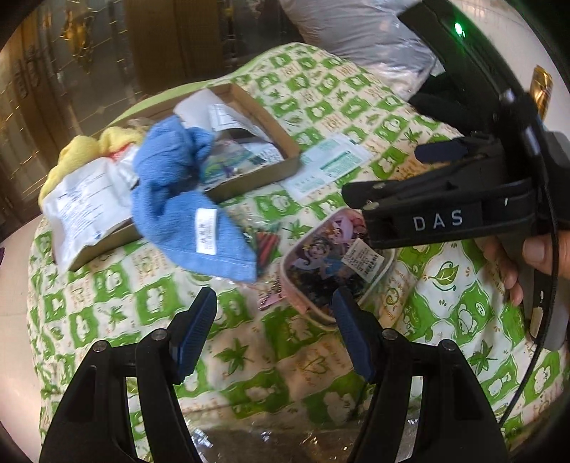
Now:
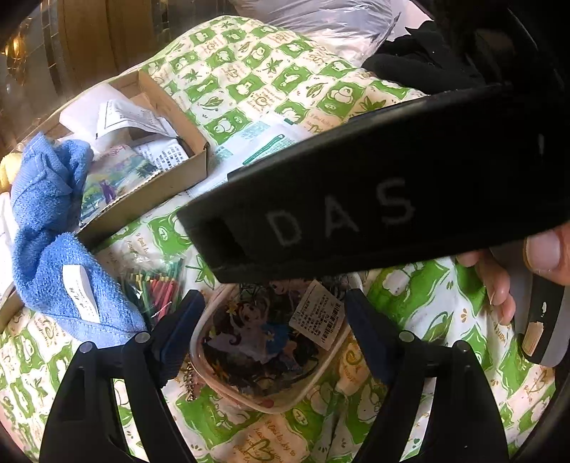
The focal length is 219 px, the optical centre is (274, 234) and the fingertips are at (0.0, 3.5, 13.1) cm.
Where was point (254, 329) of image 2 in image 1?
[319, 259]
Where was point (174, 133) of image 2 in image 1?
[268, 138]
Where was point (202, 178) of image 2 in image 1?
[290, 175]
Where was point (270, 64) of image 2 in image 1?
[338, 94]
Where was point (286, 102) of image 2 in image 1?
[351, 127]
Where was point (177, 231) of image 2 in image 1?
[276, 206]
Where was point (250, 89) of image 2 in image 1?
[323, 112]
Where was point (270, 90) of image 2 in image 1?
[339, 116]
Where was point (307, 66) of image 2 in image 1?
[367, 98]
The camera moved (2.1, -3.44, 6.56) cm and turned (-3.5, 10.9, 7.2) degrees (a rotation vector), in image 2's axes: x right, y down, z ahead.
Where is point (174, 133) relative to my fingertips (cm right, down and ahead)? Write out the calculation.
In image 1: (268, 138)
Lens distortion: too large to triangulate
Depth by eye ≈ 16.1 cm
Right of the camera ≈ -8.7 cm
Down from the camera ≈ -8.8 cm
Offset = (right, down, depth) - fingertips = (-8.7, -8.8, 16.1) - (0.0, 3.5, 13.1) = (-8.7, -12.3, 3.0) cm
Between the fingers? no
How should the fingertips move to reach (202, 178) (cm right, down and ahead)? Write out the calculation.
In image 1: (290, 175)
Lens distortion: too large to triangulate
Depth by eye ≈ 15.0 cm
Right of the camera ≈ -5.2 cm
Down from the camera ≈ -4.0 cm
Offset = (right, down, depth) - fingertips = (-5.2, -4.0, 15.0) - (0.0, 3.5, 13.1) = (-5.2, -7.5, 1.9) cm
Between the fingers? no
